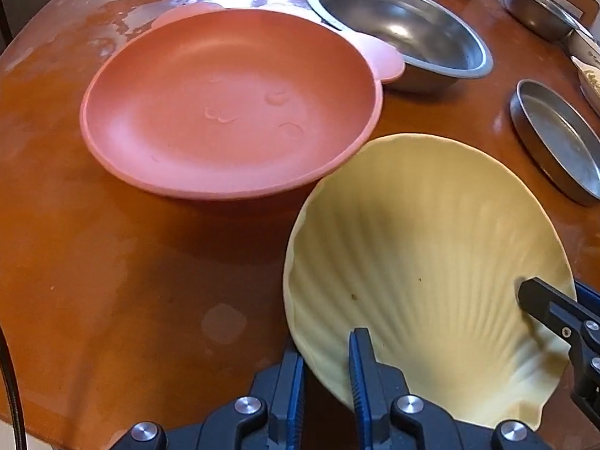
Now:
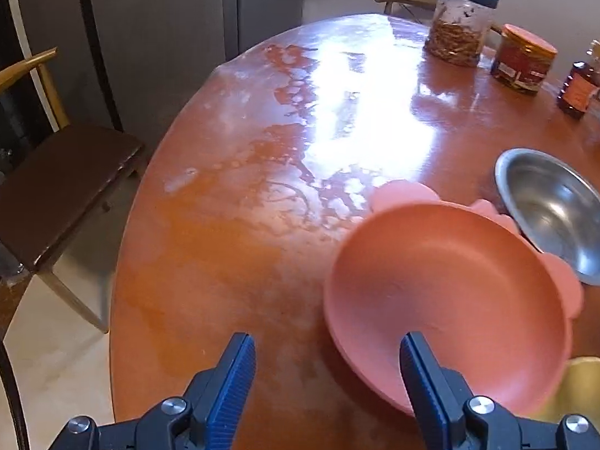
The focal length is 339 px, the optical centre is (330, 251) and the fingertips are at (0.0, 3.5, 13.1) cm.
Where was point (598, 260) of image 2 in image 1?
[454, 65]
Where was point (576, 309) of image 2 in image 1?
[393, 75]
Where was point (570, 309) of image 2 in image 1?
[383, 73]
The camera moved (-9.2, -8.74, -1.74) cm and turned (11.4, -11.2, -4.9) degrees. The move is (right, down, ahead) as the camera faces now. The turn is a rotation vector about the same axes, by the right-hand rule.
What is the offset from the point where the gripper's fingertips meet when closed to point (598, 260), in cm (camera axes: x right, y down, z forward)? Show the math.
Match in image 1: (454, 65)
Lens distortion: too large to triangulate
Depth by eye ≈ 23.4 cm
Right of the camera ≈ 24.0 cm
Down from the camera ≈ 0.8 cm
From the fingertips = (right, down, depth) - fingertips = (24.0, 0.8, 23.4) - (0.0, 3.5, 13.1) = (24.0, -2.7, 10.3) cm
Is that point where the fingertips would close? no
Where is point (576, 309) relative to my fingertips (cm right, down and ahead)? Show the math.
Match in image 1: (393, 75)
Lens distortion: too large to triangulate
Depth by eye ≈ 17.3 cm
Right of the camera ≈ 15.8 cm
Down from the camera ≈ 3.7 cm
From the fingertips = (right, down, depth) - fingertips = (15.8, 3.7, 17.3) - (0.0, 3.5, 13.1) = (15.8, 0.2, 4.2) cm
Is that point where the fingertips would close? no
